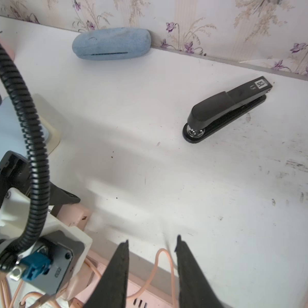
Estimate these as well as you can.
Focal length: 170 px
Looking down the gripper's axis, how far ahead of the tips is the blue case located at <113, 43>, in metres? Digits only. 0.321
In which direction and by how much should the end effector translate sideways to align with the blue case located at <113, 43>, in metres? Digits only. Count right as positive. -0.075
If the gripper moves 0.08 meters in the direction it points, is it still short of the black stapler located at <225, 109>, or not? yep
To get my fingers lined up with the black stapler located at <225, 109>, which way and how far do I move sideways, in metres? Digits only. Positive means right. 0.101
